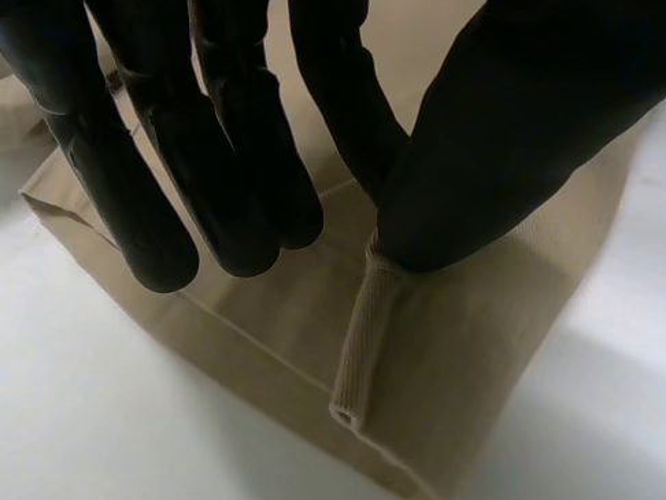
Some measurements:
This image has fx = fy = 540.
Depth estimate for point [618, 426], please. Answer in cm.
16.5
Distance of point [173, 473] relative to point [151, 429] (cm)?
2.0
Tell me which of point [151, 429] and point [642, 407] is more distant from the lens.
point [151, 429]
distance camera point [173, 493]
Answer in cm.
17.8
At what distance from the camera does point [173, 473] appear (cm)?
18.2
